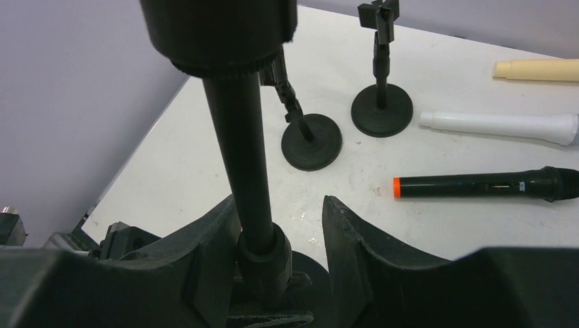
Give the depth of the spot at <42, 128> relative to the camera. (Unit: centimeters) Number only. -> 54.9
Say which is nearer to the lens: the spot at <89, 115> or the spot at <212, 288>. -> spot at <212, 288>
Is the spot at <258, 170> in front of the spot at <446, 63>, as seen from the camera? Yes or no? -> yes
